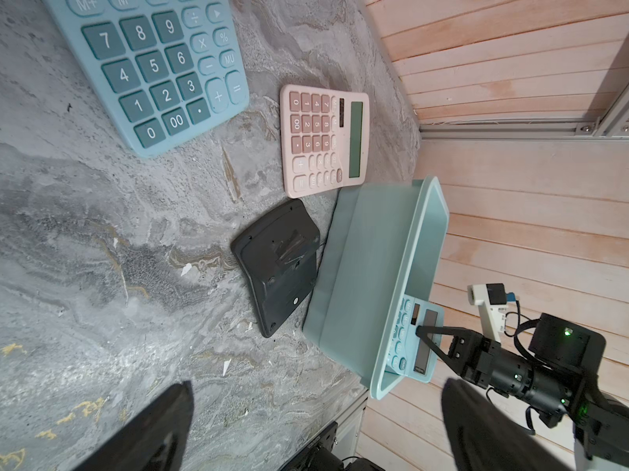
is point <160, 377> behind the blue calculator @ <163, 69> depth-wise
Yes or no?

yes

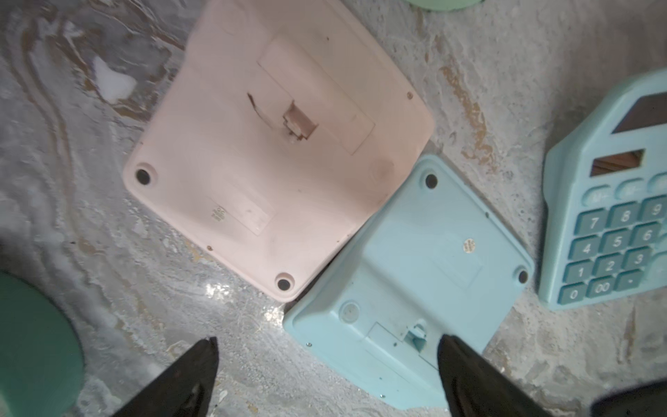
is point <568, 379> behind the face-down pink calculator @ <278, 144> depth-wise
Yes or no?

yes

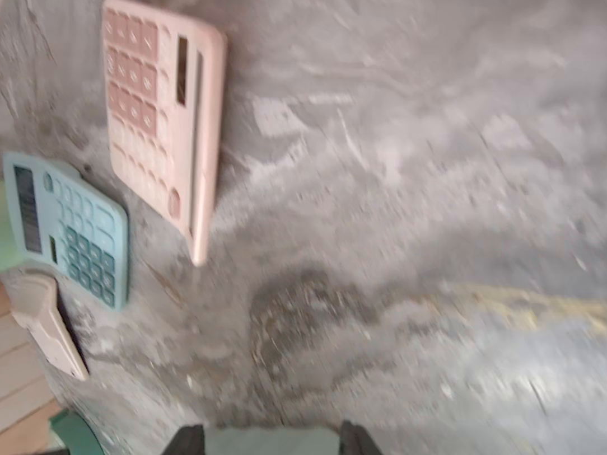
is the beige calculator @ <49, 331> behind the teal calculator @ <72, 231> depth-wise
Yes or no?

yes

